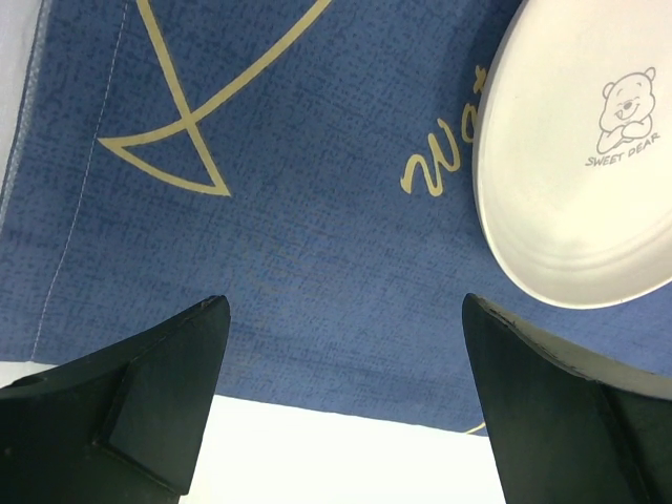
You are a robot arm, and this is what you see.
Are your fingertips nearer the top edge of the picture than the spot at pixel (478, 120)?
No.
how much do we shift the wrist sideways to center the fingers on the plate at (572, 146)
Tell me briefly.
Roughly 11.3 centimeters right for the plate at (572, 146).
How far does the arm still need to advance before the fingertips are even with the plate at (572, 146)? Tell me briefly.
Roughly 8.9 centimeters ahead of the tips.
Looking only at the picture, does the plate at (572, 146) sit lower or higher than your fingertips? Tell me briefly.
The plate at (572, 146) is higher in the picture.
